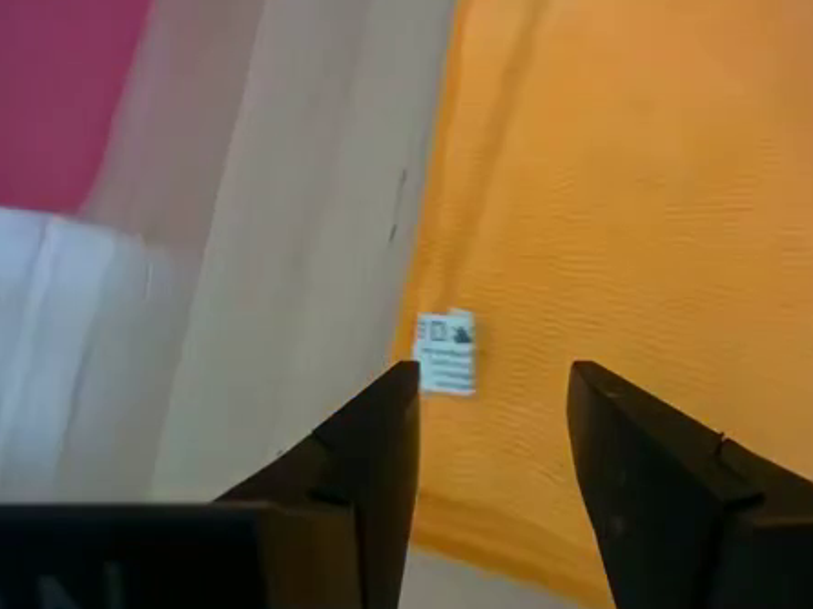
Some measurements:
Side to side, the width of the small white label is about 18 mm.
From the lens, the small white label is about 163 mm away.
